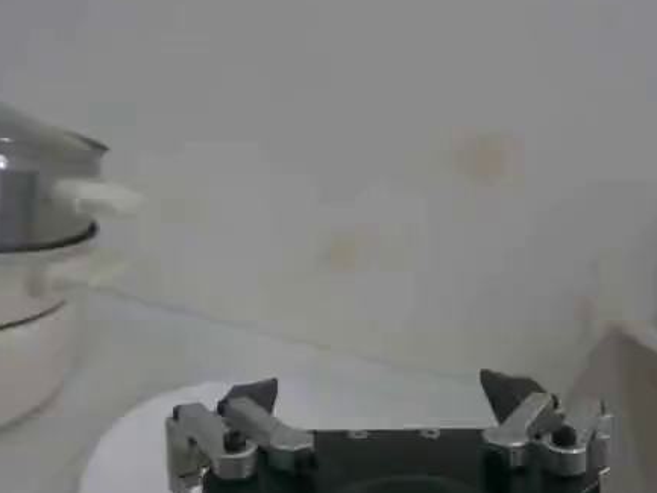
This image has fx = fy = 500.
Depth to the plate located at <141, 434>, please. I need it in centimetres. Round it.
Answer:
39cm.
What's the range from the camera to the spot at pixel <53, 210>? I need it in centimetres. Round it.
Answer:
36cm.
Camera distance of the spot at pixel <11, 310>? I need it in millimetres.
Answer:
I'd say 357mm.
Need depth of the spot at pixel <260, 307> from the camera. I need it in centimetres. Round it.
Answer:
The camera is 70cm from the spot at pixel <260, 307>.
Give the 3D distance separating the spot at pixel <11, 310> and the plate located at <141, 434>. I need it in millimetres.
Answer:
131mm or so.
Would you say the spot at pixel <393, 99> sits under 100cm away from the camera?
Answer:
yes
